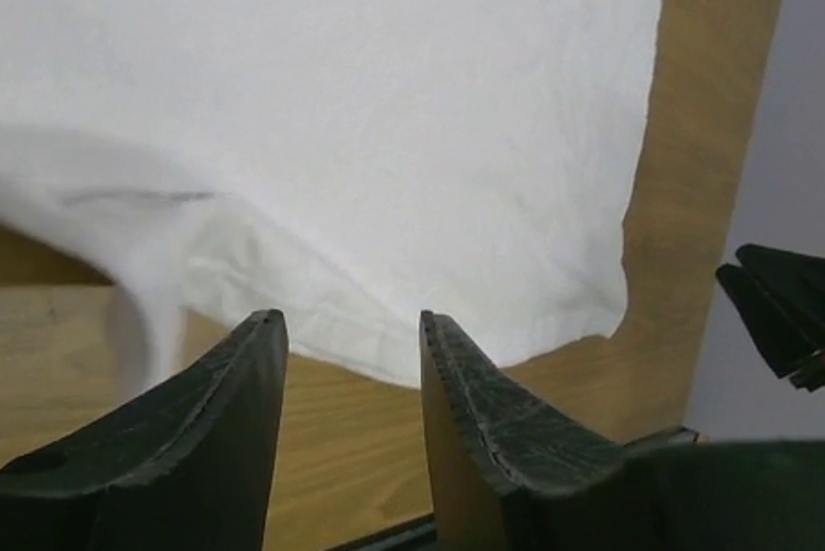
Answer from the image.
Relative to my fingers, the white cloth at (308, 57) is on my left.
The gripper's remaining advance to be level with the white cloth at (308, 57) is 0.164 m.
